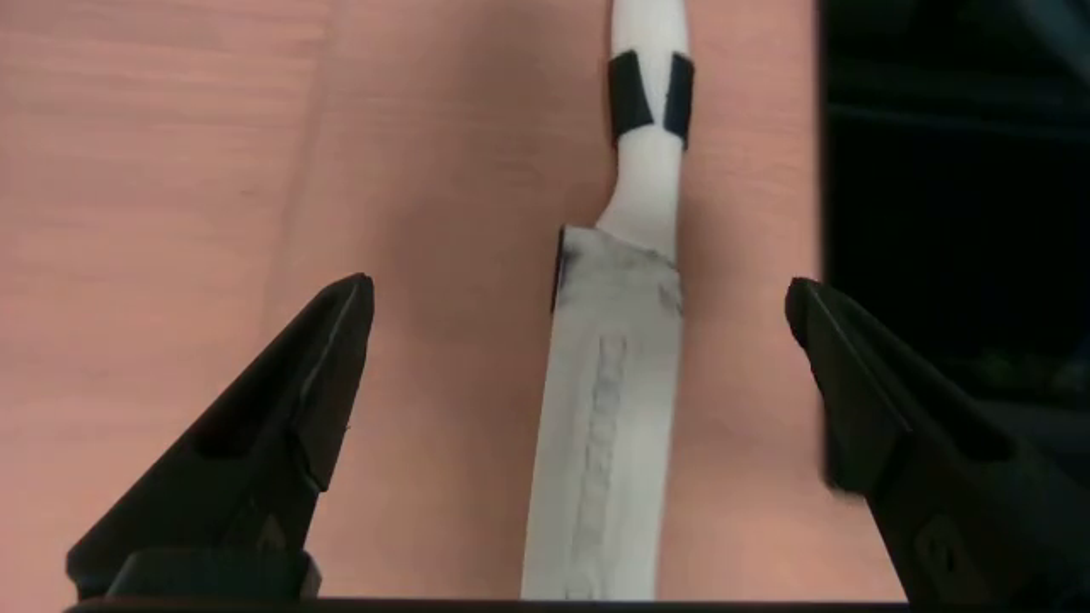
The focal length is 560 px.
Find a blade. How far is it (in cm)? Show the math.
Position in the image: (615, 426)
Edges: (542, 412), (670, 426)
Size in pixels = √((670 − 542)² + (426 − 412)²) = 129 px
True size ≈ 4.6 cm
Distance from the camera = focal length × true size ÷ size in pixels = 560 × 4.6 ÷ 129 = 20.0 cm
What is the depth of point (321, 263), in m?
0.219
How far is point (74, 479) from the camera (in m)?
0.197
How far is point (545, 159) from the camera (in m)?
0.233
